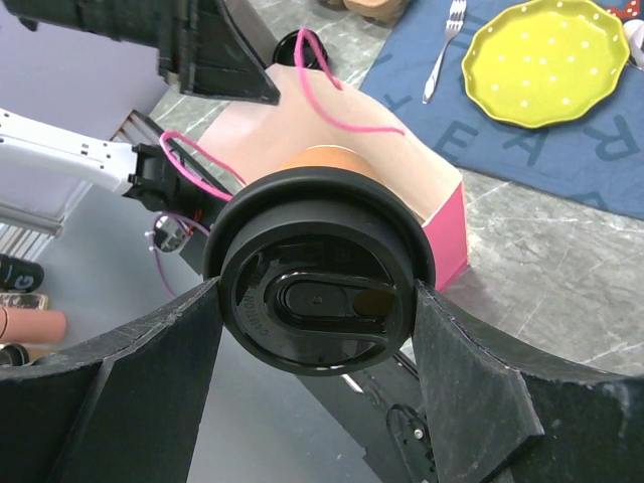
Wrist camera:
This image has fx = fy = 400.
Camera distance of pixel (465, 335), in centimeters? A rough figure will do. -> Depth: 9 cm.
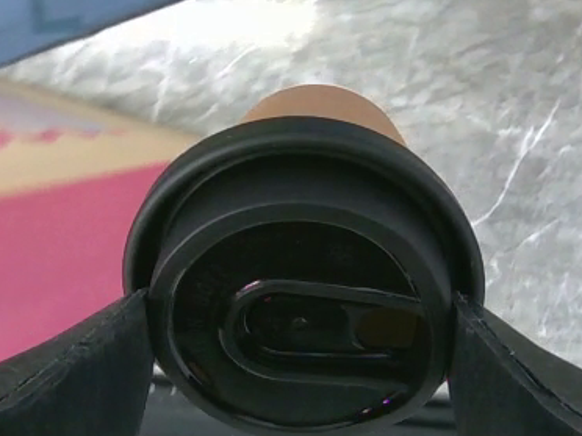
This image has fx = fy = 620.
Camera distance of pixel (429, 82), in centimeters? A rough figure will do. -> Depth: 37 cm.
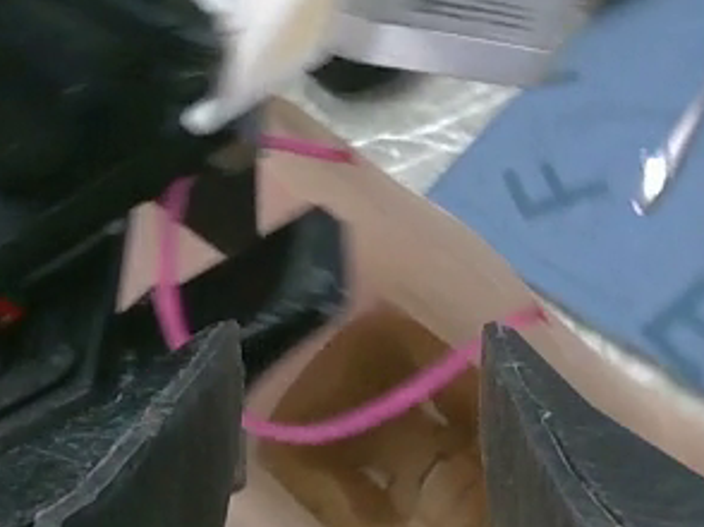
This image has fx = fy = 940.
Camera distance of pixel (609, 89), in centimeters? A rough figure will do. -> Depth: 58 cm.
